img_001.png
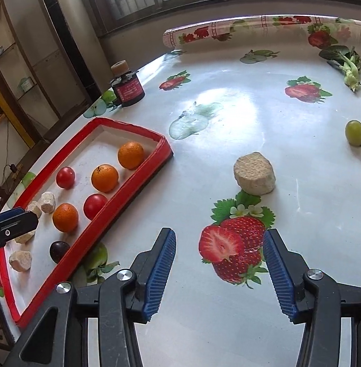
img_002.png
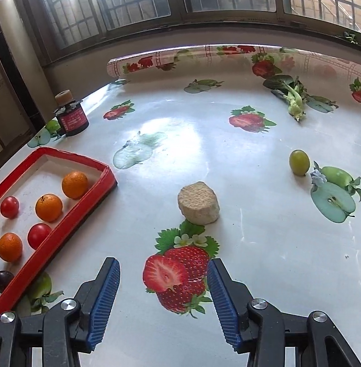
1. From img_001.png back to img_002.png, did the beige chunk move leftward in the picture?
Yes
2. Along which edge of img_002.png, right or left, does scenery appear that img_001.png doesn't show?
Right
